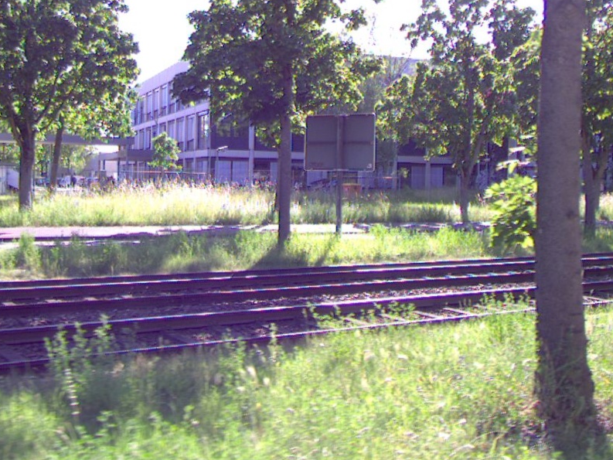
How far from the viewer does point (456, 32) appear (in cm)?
4107

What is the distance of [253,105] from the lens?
17337 millimetres

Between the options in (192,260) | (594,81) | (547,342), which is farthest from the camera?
(594,81)

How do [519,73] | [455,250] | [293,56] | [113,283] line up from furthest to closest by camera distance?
1. [519,73]
2. [455,250]
3. [293,56]
4. [113,283]

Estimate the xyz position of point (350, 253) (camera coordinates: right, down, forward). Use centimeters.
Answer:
(91, 49, 1681)

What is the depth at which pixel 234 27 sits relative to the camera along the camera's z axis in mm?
15439

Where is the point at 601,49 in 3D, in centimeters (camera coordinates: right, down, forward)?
(906, -544, 2493)

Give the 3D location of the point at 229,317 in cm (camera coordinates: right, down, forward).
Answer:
(-99, 107, 969)

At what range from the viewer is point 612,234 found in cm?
2343

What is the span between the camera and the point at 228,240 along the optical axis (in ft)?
53.4

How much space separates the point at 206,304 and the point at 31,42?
16.1 m

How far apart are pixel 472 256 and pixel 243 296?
29.5 ft

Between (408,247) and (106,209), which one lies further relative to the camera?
(106,209)

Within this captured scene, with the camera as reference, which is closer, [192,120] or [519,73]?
[519,73]

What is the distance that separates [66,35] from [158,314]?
16.9 metres

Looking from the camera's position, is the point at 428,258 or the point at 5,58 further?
the point at 5,58

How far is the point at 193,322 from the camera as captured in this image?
368 inches

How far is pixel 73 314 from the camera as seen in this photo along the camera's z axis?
29.4ft

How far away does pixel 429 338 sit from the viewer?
6.88 m

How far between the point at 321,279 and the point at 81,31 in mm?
15646

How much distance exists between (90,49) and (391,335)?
20.3 meters

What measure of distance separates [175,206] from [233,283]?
670 inches

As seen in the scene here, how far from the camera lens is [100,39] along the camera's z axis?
25281 mm
